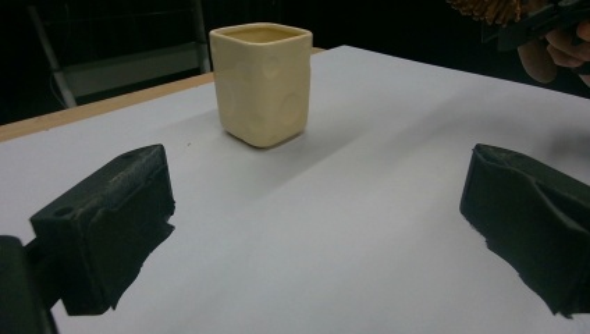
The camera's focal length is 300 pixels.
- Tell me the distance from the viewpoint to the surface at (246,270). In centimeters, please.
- 20.2 cm
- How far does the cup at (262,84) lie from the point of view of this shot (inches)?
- 10.9 in
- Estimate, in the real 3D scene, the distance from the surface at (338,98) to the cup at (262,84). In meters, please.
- 0.201 m
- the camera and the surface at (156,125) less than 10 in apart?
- No
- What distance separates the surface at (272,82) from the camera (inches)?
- 11.0 in
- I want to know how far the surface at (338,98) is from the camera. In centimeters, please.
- 45.2 cm
